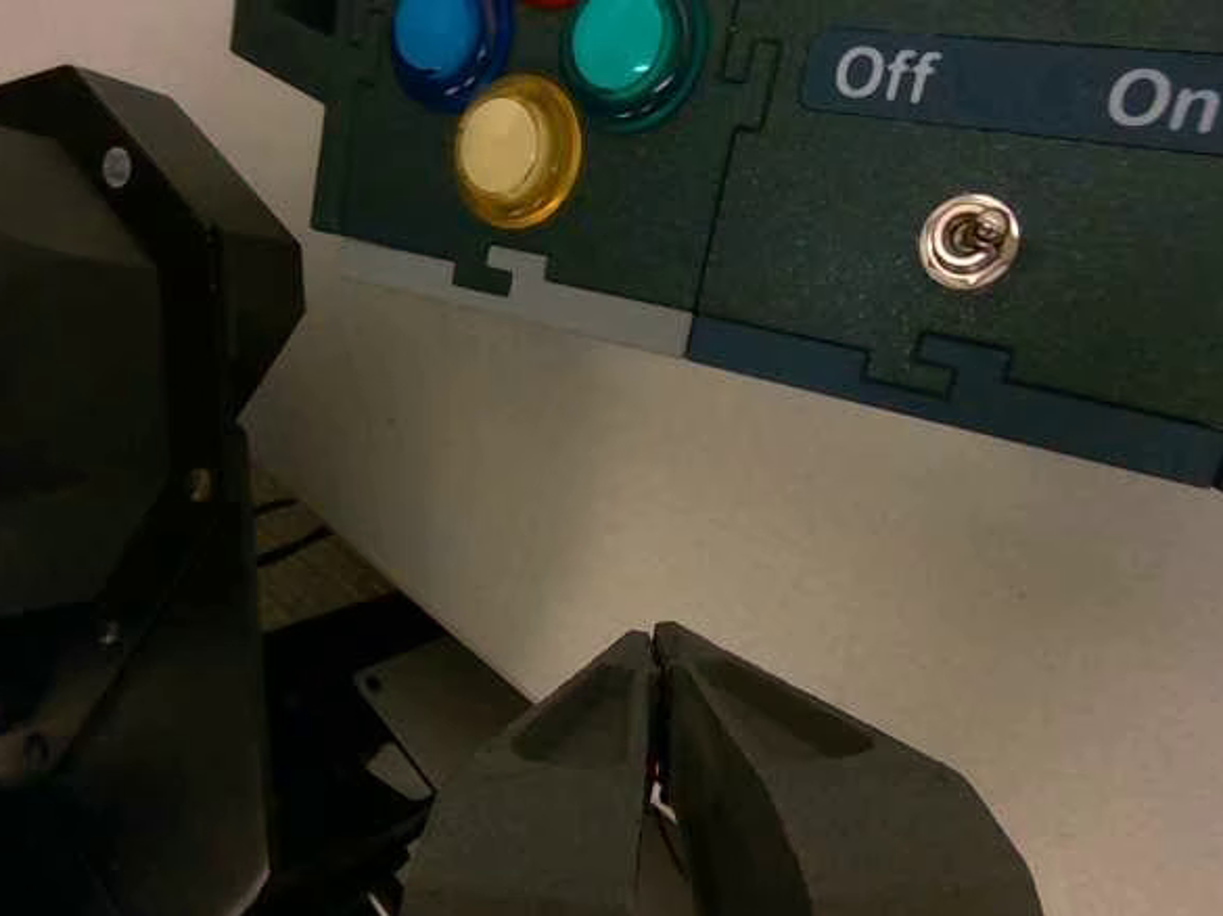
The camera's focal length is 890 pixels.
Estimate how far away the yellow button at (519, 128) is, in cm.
19.0
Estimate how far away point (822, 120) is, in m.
0.166
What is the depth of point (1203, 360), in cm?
14.4
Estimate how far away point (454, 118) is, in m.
0.204
